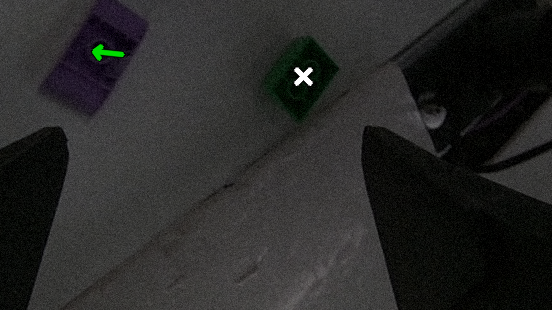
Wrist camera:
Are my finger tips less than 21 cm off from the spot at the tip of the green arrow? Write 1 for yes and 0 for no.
1
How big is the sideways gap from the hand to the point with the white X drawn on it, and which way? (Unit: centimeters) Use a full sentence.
The side-to-side move that centers the gripper on the point with the white X drawn on it is 5 cm to the right.
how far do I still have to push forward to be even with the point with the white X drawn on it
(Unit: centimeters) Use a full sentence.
The fingertips would draw even with the point with the white X drawn on it after a forward move of 12 cm.
